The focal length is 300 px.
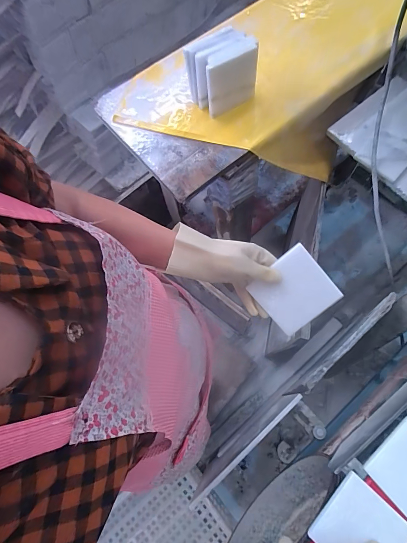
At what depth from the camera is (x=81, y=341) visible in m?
0.201

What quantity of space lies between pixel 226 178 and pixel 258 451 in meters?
1.009

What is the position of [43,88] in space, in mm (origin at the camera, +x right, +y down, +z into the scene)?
(-553, -636, 1116)

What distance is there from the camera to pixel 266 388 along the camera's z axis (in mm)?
989

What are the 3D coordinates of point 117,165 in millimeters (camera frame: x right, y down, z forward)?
(-323, -403, 1189)

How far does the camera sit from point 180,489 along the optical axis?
0.891 metres

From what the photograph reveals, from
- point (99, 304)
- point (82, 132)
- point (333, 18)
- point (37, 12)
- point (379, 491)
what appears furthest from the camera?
point (82, 132)

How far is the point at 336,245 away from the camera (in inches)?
55.56

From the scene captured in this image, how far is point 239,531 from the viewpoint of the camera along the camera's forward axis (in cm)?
57.5

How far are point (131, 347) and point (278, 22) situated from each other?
81.2 cm

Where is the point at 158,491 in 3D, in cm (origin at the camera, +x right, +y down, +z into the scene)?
(-13.3, 66.5, 89.6)

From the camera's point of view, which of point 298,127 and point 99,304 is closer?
point 99,304

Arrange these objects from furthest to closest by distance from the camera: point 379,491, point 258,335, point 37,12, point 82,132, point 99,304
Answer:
1. point 258,335
2. point 82,132
3. point 37,12
4. point 379,491
5. point 99,304

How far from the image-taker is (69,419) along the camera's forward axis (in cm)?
17.8

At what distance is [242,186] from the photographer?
66.0cm

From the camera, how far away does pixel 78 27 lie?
938 mm

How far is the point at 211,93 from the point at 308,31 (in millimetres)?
338

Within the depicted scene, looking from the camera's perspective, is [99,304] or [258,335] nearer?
[99,304]

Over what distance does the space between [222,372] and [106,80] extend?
1.138 metres

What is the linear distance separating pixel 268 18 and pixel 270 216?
0.537 meters

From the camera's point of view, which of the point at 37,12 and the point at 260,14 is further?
the point at 37,12

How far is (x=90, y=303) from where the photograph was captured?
8.86 inches

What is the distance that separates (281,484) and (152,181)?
0.920 metres
